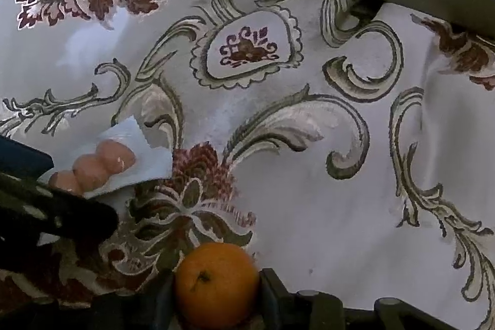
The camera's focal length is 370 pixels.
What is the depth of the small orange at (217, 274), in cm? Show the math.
Real size ≈ 3.3 cm
Edges: (214, 329), (219, 243)
Size in the image = √((219 − 214)² + (329 − 243)²) = 86 px
Depth = focal length × real size / size in the image = 370 × 3.3 / 86 = 14.2 cm
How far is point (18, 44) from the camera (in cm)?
23.6
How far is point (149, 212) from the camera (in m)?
0.19
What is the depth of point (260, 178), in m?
0.19
